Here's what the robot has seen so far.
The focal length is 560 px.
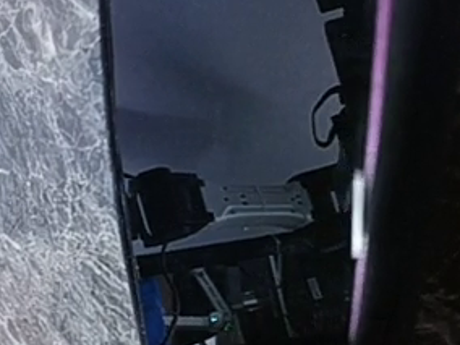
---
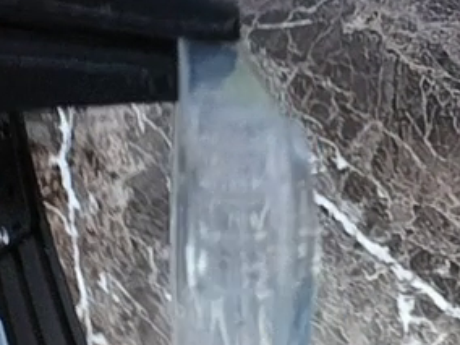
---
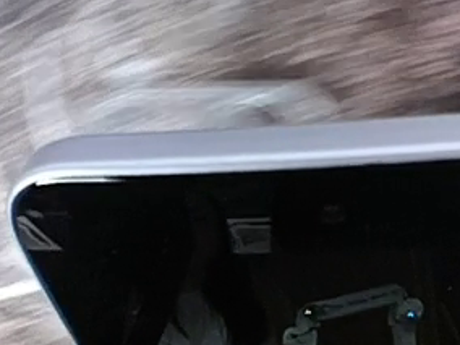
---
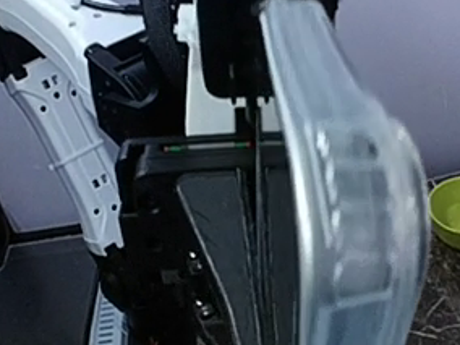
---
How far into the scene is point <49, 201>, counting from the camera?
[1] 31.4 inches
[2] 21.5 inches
[1] 31.4 inches
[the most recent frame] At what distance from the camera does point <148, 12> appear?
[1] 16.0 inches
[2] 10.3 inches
[2] 10.3 inches
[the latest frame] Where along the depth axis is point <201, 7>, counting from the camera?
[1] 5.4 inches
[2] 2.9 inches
[1] 5.4 inches
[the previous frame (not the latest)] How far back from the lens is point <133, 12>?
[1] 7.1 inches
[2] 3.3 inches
[1] 7.1 inches
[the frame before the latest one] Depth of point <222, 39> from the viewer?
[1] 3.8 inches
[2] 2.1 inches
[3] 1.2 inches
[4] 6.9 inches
[4] 6.9 inches
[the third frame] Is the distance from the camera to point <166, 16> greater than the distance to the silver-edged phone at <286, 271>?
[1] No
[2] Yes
[2] Yes
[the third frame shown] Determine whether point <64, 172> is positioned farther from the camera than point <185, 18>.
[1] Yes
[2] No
[2] No
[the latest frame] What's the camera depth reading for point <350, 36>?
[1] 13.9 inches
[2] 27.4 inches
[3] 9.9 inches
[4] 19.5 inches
[2] 27.4 inches
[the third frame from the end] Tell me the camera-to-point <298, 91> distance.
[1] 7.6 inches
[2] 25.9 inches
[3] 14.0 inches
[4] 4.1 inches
[3] 14.0 inches
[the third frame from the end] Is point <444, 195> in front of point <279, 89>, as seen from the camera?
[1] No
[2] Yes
[2] Yes
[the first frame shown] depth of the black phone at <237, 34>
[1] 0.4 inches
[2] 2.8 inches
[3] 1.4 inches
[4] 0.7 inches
[2] 2.8 inches
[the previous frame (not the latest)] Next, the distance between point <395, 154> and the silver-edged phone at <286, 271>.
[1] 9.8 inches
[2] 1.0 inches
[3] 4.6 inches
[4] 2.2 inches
[2] 1.0 inches
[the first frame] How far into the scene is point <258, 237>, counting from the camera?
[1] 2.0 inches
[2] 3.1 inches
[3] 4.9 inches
[2] 3.1 inches
